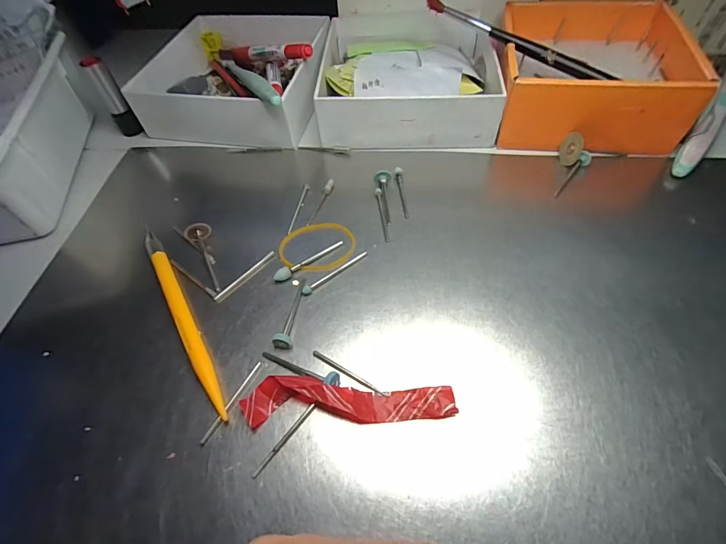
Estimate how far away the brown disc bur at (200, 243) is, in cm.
23.4
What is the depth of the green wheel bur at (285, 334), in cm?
20.7
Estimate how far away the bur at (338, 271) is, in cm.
22.2
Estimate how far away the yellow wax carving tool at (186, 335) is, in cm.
21.1
